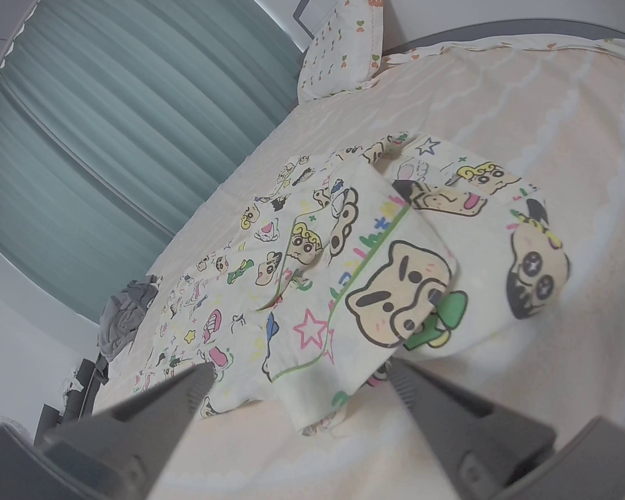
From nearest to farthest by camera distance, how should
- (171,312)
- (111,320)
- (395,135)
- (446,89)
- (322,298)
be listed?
1. (322,298)
2. (395,135)
3. (446,89)
4. (171,312)
5. (111,320)

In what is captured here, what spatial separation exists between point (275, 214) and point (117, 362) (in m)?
0.734

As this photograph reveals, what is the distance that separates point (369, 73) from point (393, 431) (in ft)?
2.547

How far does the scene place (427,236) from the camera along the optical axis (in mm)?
106

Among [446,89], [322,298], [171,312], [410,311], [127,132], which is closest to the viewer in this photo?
[410,311]

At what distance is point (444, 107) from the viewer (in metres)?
0.231

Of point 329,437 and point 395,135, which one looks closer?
point 329,437

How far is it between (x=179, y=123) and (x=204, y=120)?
0.183 metres

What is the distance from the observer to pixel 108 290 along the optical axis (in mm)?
1511

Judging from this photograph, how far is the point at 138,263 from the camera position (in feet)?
4.961

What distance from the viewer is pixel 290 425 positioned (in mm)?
123

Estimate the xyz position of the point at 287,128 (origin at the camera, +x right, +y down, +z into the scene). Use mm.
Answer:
(-101, -516, 842)

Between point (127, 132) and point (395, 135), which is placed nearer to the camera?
point (395, 135)

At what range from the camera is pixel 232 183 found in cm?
88.7

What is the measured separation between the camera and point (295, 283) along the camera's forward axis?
7.81 inches

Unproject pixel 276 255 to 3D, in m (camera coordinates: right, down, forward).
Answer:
(-0.044, 0.006, 0.260)

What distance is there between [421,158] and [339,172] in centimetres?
9.1

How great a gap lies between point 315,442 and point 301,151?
52.2cm

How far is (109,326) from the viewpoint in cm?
53.9

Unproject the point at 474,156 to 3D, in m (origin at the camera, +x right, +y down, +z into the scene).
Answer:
(0.142, -0.081, 0.154)

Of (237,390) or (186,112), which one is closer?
(237,390)

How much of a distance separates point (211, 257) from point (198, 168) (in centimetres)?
129.6

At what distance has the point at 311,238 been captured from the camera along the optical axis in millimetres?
219
